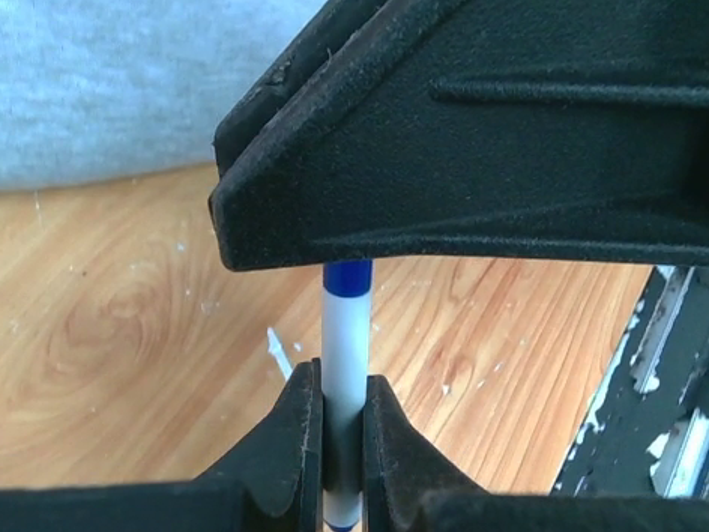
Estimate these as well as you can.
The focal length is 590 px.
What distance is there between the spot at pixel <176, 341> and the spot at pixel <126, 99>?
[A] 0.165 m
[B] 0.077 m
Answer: B
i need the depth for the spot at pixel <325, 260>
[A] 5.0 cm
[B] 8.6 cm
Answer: B
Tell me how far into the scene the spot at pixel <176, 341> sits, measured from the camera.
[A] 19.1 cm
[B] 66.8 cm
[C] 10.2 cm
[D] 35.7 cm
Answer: A
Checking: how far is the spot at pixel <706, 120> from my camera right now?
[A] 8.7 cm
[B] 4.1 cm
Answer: A
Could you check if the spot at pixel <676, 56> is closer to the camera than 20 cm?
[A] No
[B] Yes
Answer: B
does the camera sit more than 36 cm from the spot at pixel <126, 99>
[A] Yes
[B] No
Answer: B
